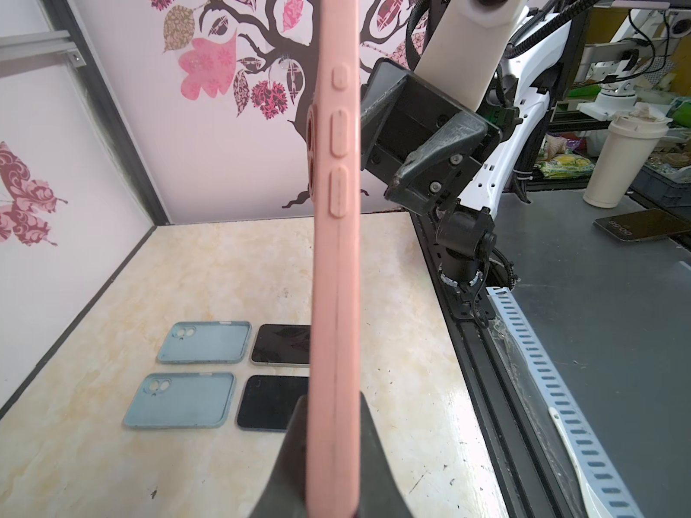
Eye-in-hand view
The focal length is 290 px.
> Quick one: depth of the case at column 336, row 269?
Estimated at 2.5 in.
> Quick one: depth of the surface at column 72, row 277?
Estimated at 23.1 in.
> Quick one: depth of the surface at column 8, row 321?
Estimated at 18.5 in.
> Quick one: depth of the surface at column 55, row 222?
Estimated at 22.0 in.
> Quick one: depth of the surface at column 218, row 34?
Estimated at 23.6 in.
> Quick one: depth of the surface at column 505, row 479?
Estimated at 14.1 in.
